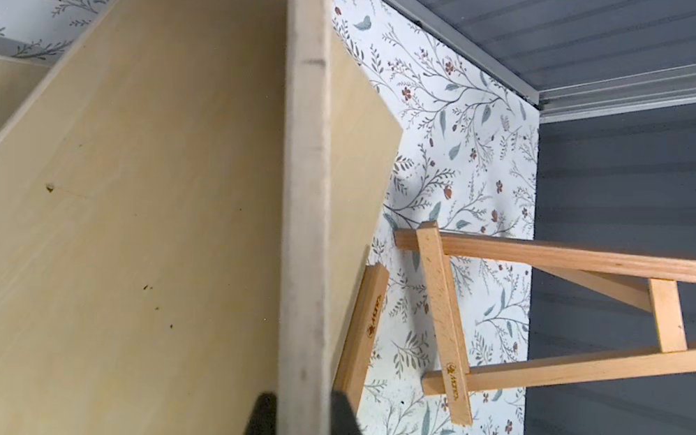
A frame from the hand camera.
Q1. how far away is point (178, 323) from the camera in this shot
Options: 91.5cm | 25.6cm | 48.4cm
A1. 25.6cm

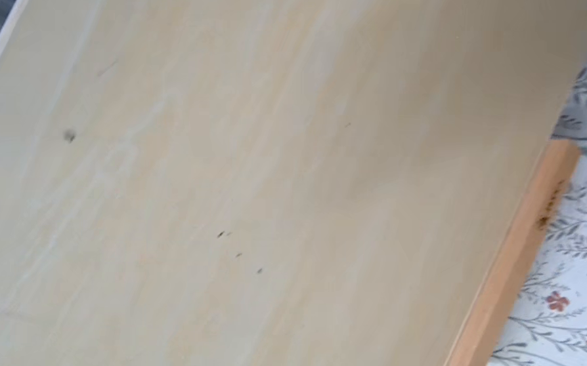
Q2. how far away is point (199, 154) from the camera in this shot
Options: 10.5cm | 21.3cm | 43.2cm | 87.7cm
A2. 21.3cm

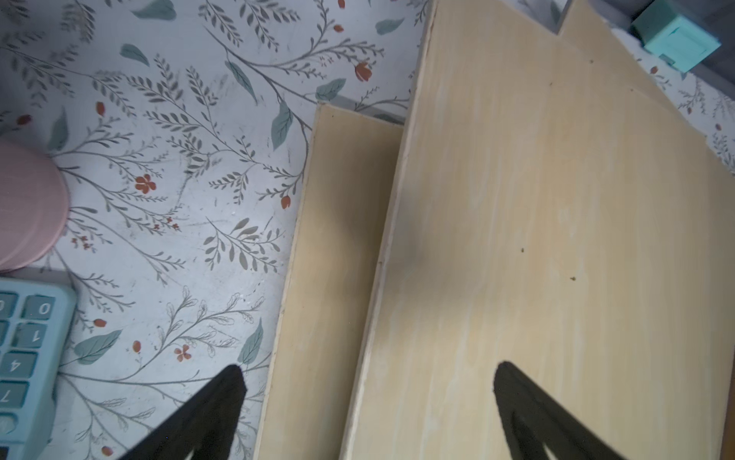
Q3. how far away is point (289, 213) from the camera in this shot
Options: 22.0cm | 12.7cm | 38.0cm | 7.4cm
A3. 22.0cm

